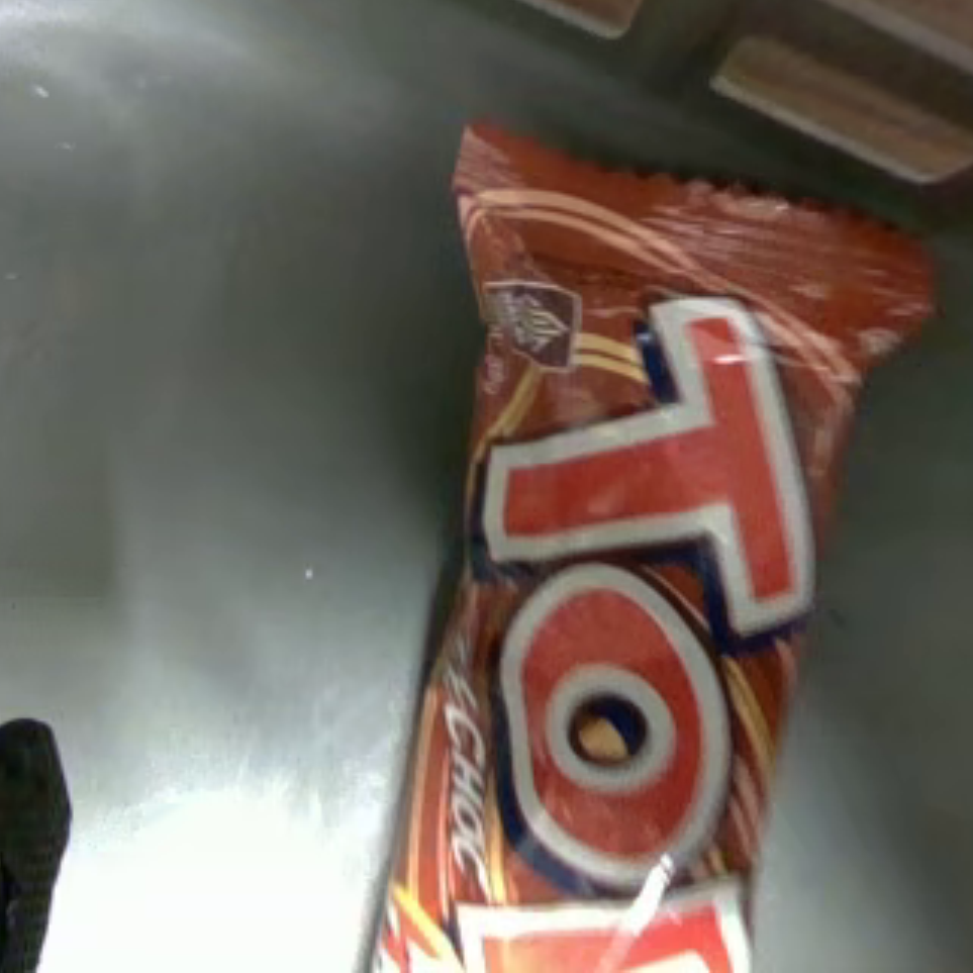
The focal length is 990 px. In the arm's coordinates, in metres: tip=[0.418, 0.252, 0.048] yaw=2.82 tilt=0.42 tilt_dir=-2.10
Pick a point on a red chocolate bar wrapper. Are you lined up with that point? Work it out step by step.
Red chocolate bar wrapper: pixel (631, 565)
Where the gripper would land: (526, 756)
Gap right in the picture ≈ 0.010 m
Gap up in the picture ≈ 0.019 m
Picture right, in the arm's axes = (cos(yaw), sin(yaw)) = (cos(2.82), sin(2.82)) = (-0.949, 0.316)
Picture up, in the arm's axes = (-sin(yaw), cos(yaw)) = (-0.316, -0.949)
Move = gap right * picture right + gap up * picture up = 0.010 * (-0.949, 0.316) + 0.019 * (-0.316, -0.949) = (-0.015, -0.015) m
Goal = tip + move = (0.418, 0.252) + (-0.015, -0.015) = (0.403, 0.237) m
Length of the move = sqrt((-0.015)^2 + (-0.015)^2) = 0.021 m
Lined up (within 0.02 m)? 0.021 >= 0.02, so no
